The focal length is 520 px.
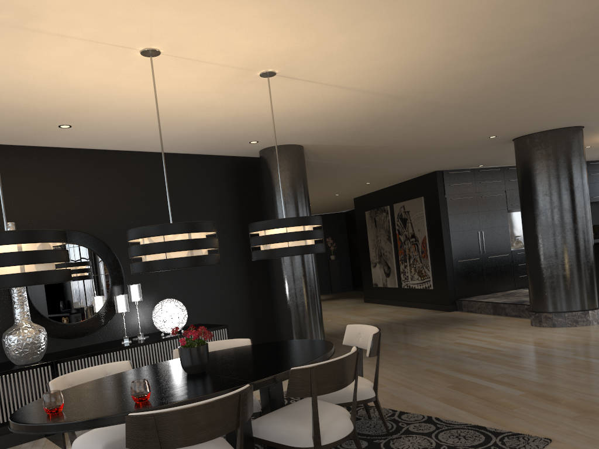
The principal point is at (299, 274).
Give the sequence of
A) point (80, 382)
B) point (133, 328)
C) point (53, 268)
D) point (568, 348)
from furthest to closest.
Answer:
1. point (568, 348)
2. point (133, 328)
3. point (80, 382)
4. point (53, 268)

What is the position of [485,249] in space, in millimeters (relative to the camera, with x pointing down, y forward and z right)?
(-487, 10223, 3677)

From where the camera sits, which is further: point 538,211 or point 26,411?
point 538,211

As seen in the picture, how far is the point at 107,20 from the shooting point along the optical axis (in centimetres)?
268

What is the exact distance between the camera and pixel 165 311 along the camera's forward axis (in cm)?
513

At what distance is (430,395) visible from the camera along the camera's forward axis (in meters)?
4.75

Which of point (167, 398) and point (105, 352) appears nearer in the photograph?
point (167, 398)

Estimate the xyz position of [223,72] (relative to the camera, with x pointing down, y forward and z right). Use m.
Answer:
(-1.40, 3.58, -0.52)

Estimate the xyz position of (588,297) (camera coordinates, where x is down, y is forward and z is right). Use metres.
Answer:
(0.32, 7.11, 3.98)

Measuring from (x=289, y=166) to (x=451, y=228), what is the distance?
4.95 metres

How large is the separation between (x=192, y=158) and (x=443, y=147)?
12.0 ft

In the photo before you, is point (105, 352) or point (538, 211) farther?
point (538, 211)

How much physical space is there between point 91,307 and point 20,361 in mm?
962

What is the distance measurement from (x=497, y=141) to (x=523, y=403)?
15.0 ft

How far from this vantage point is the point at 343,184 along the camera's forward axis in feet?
34.1

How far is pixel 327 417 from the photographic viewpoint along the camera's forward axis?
313cm

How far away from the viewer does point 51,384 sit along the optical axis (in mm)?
3255

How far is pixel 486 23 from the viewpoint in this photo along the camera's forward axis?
3262mm

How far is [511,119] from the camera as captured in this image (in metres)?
6.14

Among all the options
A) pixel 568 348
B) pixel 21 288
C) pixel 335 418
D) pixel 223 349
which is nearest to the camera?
pixel 335 418

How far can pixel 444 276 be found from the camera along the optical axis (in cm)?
1005

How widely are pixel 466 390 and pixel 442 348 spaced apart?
196 cm

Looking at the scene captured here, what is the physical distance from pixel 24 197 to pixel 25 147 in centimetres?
48
